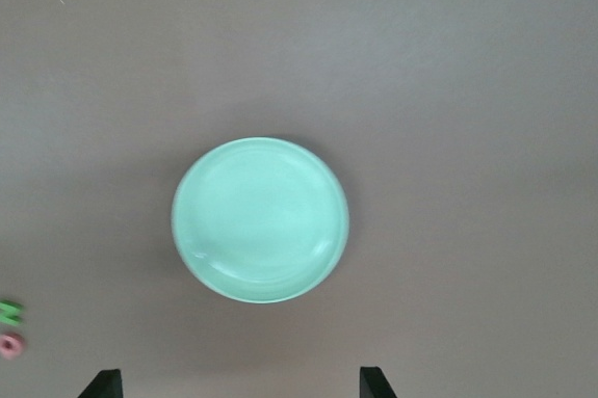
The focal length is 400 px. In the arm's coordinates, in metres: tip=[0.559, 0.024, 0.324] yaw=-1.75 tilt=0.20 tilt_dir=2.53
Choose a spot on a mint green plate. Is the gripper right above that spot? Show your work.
Mint green plate: at (261, 211)
Where the gripper would land: (277, 200)
Error right in the image ≈ -0.020 m
Error up in the image ≈ -0.014 m
Image right, in the arm's axes = (cos(yaw), sin(yaw)) = (cos(-1.75), sin(-1.75)) = (-0.178, -0.984)
Image up, in the arm's axes = (-sin(yaw), cos(yaw)) = (0.984, -0.178)
Move = error right × image right + error up × image up = -0.020 × (-0.178, -0.984) + (-0.014) × (0.984, -0.178) = (-0.010, 0.022) m
Target = tip + move = (0.559, 0.024) + (-0.010, 0.022) = (0.549, 0.046) m
Distance to move = √((-0.010)² + 0.022²) = 0.024 m
Lined up (within 0.02 m)? 0.024 ≥ 0.02, so no
